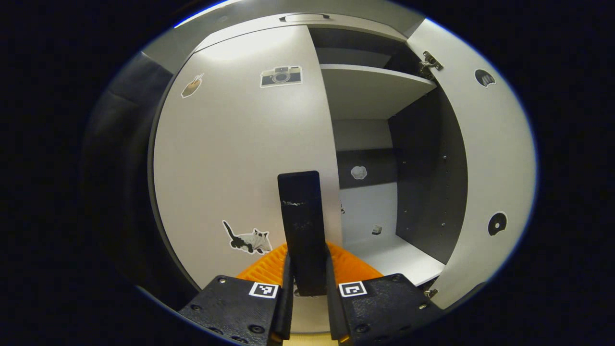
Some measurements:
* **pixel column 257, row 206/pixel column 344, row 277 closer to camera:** pixel column 344, row 277
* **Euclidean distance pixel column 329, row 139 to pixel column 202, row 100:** 18 centimetres
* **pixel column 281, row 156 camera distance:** 14 centimetres
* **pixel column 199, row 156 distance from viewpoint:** 14 centimetres
